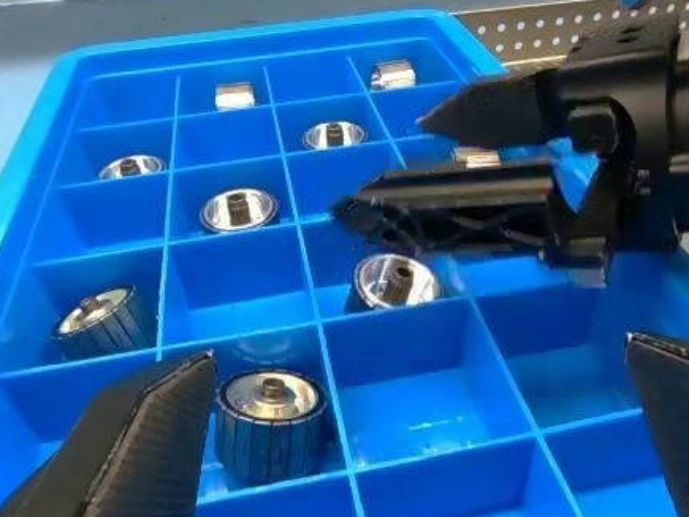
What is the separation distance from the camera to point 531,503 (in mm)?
176

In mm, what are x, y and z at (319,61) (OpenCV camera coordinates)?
(-14, -110, 350)

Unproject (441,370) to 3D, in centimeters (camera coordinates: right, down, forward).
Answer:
(3.5, 4.1, 22.6)

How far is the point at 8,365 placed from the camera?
18.8 cm

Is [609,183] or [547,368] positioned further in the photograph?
[547,368]

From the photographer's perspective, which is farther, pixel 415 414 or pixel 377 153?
pixel 377 153

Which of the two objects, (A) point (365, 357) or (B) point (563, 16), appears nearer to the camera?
(A) point (365, 357)

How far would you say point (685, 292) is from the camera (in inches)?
6.59

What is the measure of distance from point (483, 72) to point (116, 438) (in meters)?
0.27

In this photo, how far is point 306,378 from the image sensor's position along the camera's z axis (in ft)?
0.64

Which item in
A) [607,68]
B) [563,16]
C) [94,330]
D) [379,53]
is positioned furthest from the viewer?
[563,16]

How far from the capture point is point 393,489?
16.7cm

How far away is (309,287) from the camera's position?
0.23 meters

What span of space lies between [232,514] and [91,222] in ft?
0.53

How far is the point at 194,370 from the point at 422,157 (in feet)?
0.68

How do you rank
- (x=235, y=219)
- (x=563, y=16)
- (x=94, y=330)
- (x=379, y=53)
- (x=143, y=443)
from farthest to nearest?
(x=563, y=16), (x=379, y=53), (x=235, y=219), (x=94, y=330), (x=143, y=443)

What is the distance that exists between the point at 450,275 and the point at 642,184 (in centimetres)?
7.5

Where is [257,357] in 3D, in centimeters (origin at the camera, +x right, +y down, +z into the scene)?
(-2.8, 3.2, 19.9)

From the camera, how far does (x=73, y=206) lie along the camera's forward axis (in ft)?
0.87

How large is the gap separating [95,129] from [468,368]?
7.98 inches

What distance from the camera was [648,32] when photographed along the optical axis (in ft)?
0.56

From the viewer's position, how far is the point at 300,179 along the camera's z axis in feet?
0.91

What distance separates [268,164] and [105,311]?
0.10 metres
